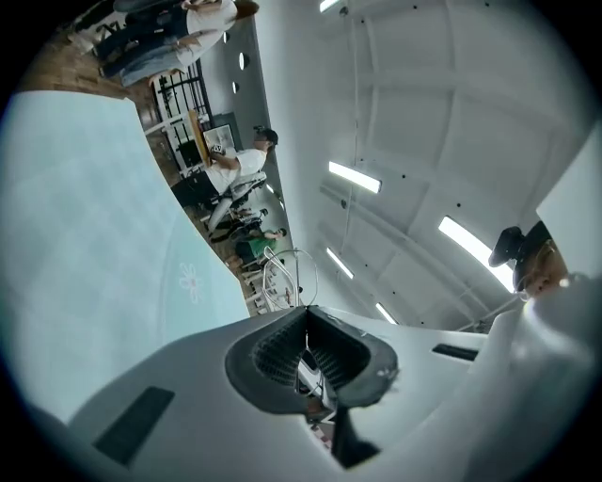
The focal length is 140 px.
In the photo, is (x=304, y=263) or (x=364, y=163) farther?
(x=304, y=263)

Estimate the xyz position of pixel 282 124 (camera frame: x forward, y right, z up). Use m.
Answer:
(2.851, -0.524, 2.727)

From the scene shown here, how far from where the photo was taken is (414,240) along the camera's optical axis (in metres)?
2.49

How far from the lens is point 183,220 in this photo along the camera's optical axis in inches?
20.39

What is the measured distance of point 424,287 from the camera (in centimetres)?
249.3

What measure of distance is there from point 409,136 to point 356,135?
99.2 cm

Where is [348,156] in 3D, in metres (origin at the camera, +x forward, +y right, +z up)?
(3.221, 1.115, 2.065)

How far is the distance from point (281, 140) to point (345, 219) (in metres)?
2.77

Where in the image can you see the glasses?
(288, 276)

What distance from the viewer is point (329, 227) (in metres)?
5.00

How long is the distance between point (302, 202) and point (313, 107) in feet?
9.01

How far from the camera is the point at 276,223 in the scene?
5641mm

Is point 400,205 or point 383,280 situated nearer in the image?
point 400,205

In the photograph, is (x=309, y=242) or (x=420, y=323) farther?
(x=309, y=242)

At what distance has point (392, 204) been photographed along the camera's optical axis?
2.71 metres

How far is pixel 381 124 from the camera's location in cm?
213.7

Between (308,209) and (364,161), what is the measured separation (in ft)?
7.83

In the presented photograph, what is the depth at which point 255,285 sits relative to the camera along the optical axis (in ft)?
15.03
